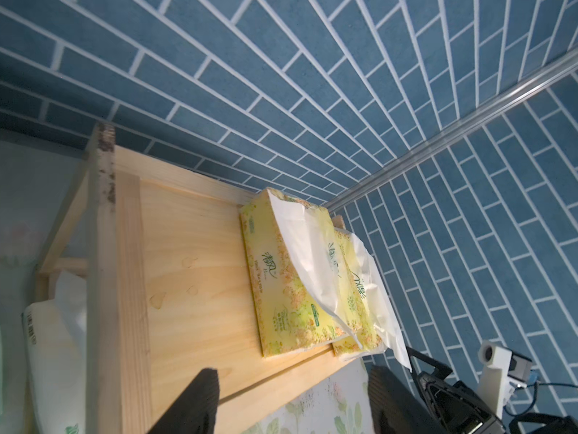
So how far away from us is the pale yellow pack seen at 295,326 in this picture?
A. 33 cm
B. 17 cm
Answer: B
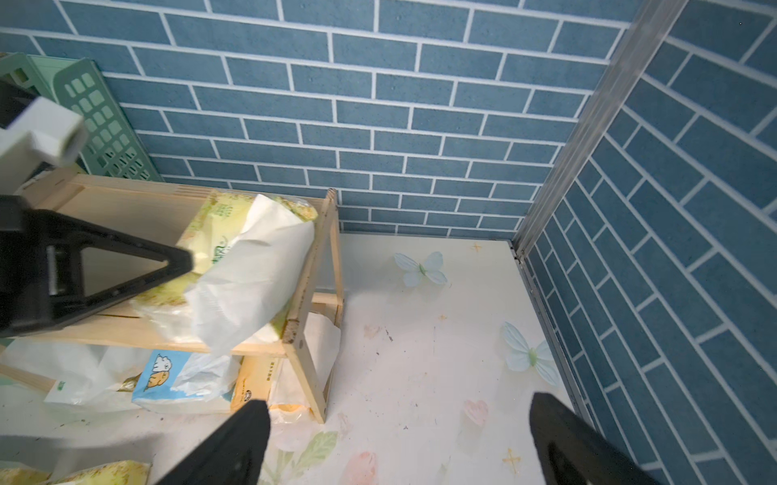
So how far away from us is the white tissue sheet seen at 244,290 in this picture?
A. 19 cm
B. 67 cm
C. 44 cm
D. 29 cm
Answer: A
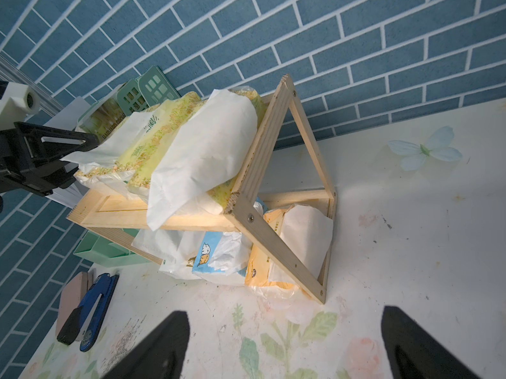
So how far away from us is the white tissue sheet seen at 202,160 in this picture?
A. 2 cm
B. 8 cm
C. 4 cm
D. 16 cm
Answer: D
